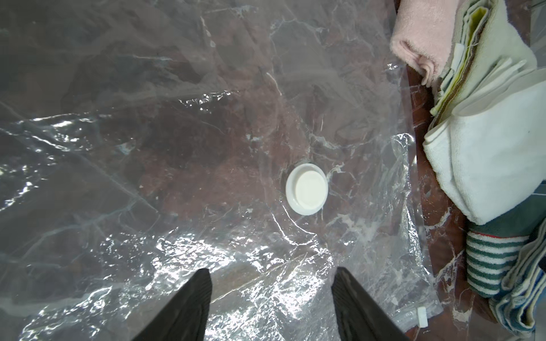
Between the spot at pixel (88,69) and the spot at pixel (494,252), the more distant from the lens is the spot at pixel (494,252).
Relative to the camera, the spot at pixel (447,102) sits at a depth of 277 mm.
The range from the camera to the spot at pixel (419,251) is 299 mm.
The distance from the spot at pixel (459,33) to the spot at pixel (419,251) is 298 mm.
